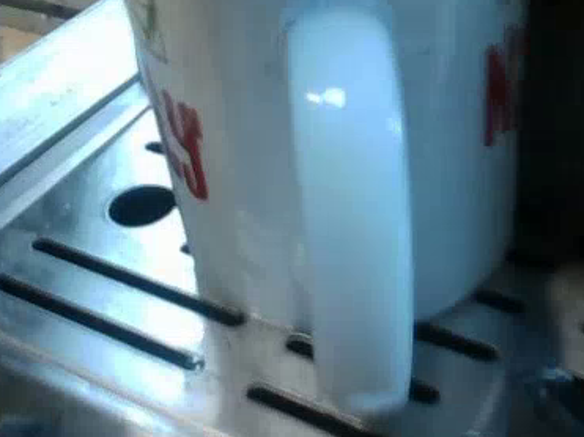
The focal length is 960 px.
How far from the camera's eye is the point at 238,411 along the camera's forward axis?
0.650 ft

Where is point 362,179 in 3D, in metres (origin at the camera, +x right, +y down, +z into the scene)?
(0.010, -0.005, 0.137)

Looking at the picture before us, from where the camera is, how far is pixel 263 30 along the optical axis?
0.162 m

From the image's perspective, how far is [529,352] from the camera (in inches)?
7.96

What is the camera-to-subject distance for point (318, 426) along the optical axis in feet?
0.633

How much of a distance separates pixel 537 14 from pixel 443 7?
6.5 cm

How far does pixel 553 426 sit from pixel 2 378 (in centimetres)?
14.4

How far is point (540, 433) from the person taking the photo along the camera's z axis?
0.365 ft

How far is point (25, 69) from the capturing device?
1.103 ft

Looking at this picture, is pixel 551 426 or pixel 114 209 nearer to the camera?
pixel 551 426

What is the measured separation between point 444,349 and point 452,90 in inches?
2.33

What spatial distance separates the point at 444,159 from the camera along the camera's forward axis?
0.610ft

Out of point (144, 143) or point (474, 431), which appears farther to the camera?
point (144, 143)

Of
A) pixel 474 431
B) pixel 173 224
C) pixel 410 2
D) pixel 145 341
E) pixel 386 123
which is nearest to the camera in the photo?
pixel 386 123

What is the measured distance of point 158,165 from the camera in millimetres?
270

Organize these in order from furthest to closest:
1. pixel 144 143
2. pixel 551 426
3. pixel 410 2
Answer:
1. pixel 144 143
2. pixel 410 2
3. pixel 551 426

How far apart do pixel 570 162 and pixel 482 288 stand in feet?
0.153

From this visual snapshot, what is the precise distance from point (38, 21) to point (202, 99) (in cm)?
32.2

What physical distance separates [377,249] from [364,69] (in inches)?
1.03

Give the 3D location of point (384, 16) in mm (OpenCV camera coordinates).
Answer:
(15, -32, 154)

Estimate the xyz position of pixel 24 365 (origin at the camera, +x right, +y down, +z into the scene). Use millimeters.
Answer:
(-60, 33, 216)

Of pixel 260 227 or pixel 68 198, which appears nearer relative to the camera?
pixel 260 227

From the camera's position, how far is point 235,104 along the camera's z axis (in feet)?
0.573
